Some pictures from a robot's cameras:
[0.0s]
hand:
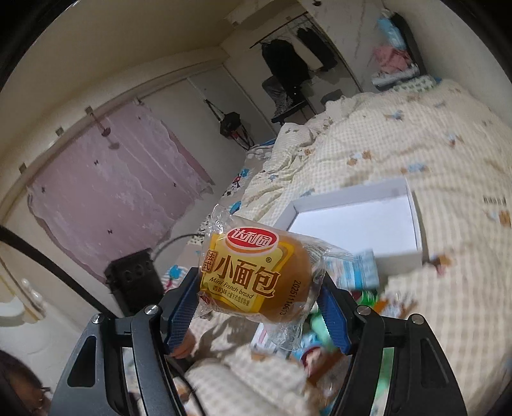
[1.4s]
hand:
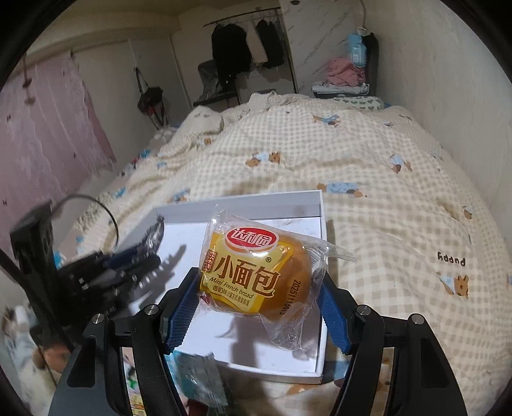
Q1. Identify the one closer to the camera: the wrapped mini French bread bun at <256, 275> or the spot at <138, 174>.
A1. The wrapped mini French bread bun at <256, 275> is nearer.

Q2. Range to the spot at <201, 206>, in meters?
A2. Somewhere near 0.269 m.

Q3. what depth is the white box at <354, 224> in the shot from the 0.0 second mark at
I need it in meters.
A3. The camera is 0.327 m from the white box at <354, 224> in the shot from the 0.0 second mark.

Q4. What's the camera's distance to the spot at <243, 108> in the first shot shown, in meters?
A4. It's 2.518 m away.

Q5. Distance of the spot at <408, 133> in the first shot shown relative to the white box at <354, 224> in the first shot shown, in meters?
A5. I get 0.322 m.

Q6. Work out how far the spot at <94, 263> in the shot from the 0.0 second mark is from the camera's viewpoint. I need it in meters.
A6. It's about 1.058 m away.

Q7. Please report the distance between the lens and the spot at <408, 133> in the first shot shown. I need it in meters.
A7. Looks like 0.365 m.

